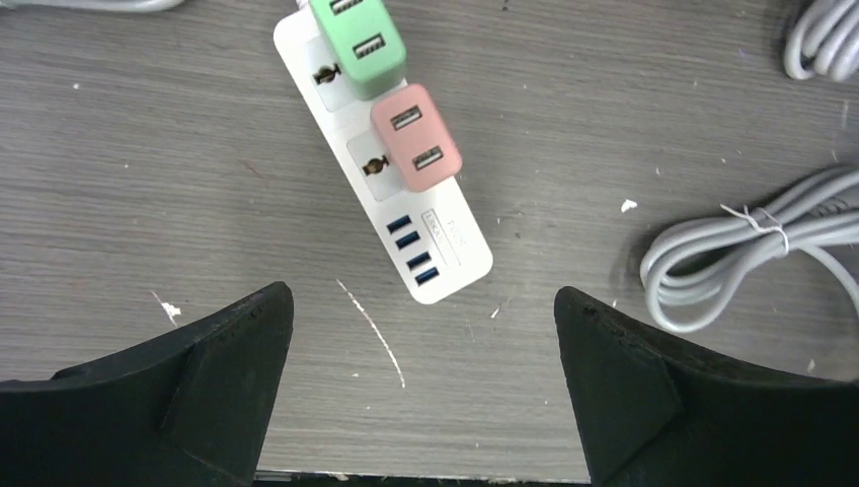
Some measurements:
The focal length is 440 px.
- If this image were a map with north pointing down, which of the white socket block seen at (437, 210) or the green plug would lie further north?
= the white socket block
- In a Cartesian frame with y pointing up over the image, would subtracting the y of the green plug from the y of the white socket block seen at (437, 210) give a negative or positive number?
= negative
